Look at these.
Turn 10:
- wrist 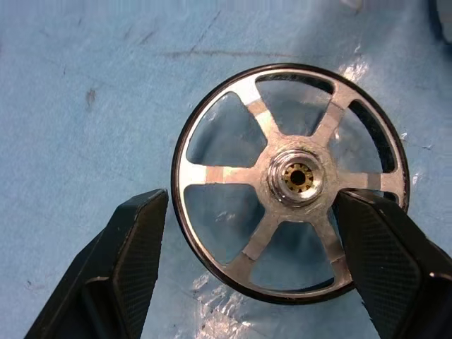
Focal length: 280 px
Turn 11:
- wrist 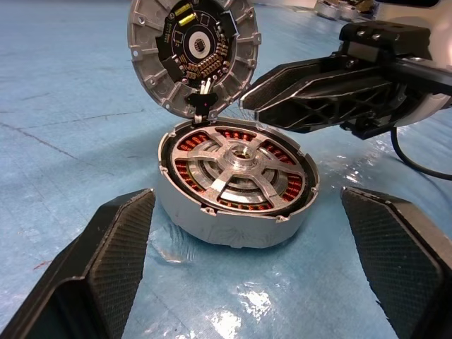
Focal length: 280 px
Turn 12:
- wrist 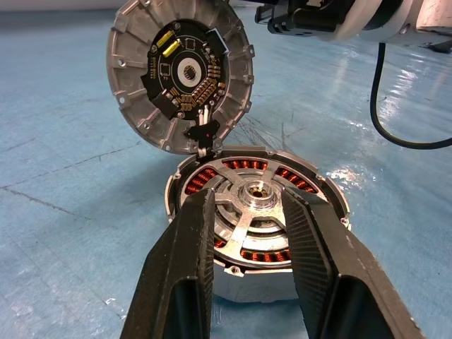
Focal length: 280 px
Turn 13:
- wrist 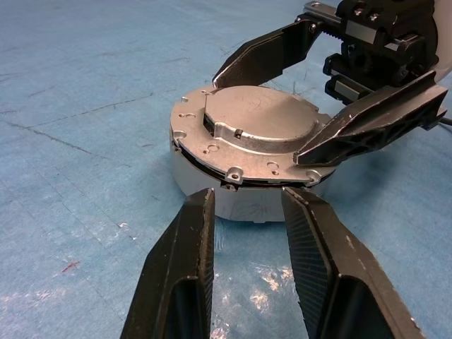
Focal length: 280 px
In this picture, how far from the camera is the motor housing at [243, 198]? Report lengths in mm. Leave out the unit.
126

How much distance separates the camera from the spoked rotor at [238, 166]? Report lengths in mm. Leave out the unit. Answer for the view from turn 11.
159

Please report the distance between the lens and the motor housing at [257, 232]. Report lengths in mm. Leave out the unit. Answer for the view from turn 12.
131

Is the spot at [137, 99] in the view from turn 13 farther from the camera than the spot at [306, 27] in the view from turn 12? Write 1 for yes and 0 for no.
1

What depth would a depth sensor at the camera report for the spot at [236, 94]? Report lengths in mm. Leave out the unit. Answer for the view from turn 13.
154

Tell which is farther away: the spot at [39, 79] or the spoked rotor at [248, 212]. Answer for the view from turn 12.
spot at [39, 79]

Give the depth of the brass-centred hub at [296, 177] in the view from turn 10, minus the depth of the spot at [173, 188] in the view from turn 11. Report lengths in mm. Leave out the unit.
-43

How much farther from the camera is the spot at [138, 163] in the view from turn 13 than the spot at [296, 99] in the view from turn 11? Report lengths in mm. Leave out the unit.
46

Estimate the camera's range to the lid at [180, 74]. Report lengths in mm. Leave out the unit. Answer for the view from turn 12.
151

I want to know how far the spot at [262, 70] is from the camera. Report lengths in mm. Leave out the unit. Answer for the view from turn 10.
104

